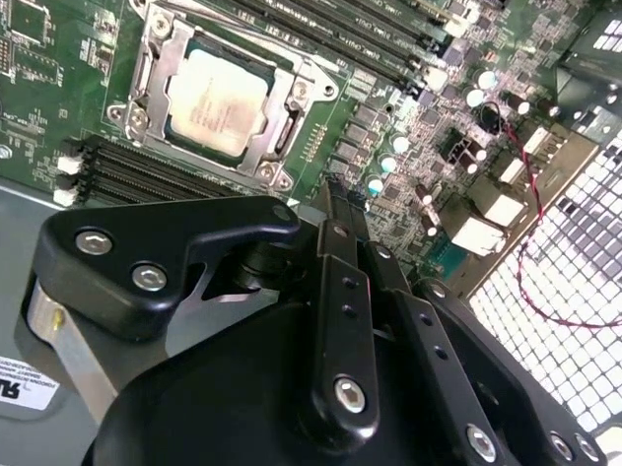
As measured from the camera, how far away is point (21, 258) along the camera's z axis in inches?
7.24

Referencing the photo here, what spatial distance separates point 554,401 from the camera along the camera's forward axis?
8.9cm

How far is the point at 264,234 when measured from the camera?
10.2 cm

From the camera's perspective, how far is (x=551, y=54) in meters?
0.185

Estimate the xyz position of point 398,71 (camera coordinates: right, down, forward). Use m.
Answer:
(0.042, -0.077, 0.185)

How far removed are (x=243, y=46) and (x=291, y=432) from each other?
0.553 ft

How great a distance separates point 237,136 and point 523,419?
16.7 centimetres

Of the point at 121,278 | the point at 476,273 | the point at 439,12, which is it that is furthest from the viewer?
the point at 476,273

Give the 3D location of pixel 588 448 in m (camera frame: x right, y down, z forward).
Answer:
(0.057, 0.044, 0.080)

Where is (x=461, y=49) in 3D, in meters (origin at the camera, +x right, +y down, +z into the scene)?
(0.068, -0.083, 0.176)

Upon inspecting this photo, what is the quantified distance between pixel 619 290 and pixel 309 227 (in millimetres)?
117

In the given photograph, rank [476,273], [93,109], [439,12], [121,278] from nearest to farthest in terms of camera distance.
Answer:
[121,278], [439,12], [93,109], [476,273]

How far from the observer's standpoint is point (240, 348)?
71 mm

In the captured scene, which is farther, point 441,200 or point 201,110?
point 441,200

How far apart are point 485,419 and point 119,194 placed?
0.214 meters

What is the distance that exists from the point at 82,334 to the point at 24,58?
0.184 meters

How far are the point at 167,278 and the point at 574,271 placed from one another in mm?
165

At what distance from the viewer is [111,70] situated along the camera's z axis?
0.187m

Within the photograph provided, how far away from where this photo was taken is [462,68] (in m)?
0.188

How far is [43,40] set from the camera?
0.180 meters

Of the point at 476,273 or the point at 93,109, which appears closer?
the point at 93,109

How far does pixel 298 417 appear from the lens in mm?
63
